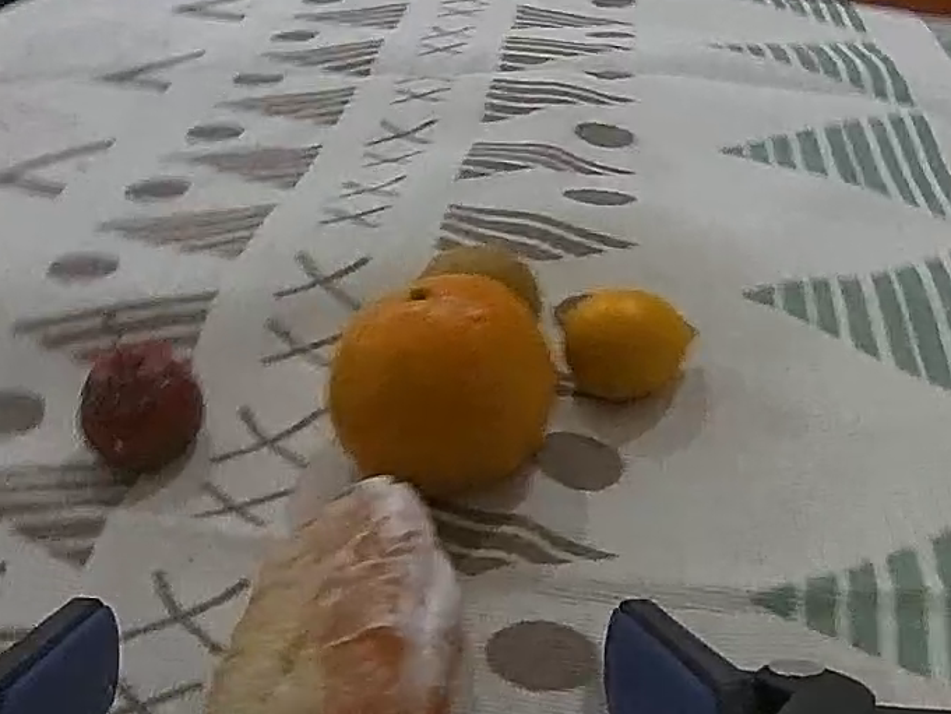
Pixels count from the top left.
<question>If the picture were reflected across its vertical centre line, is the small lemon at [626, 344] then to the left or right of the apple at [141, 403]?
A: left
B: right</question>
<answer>A: left</answer>
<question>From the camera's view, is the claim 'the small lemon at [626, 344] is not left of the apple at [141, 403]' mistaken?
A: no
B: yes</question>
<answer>A: no</answer>
